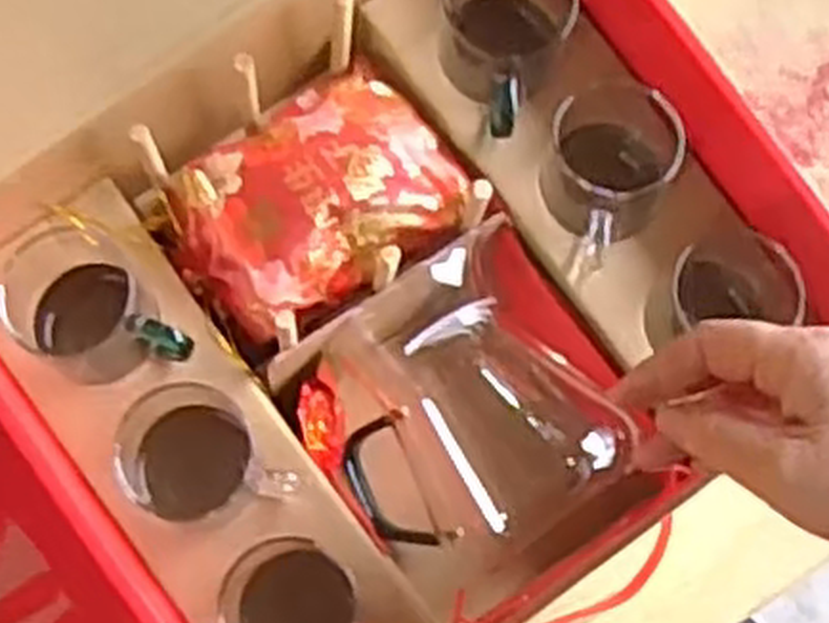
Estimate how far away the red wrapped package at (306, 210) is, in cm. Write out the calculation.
Edge pixels: (195, 285), (436, 132)
True size ≈ 13.2 cm
Size in pixels = √((436 - 195)² + (285 - 132)²) = 285 px
Focal length ≈ 1180 px
Distance from the camera = focal length · true size / size in pixels = 1180 · 13.2 / 285 = 54.7 cm
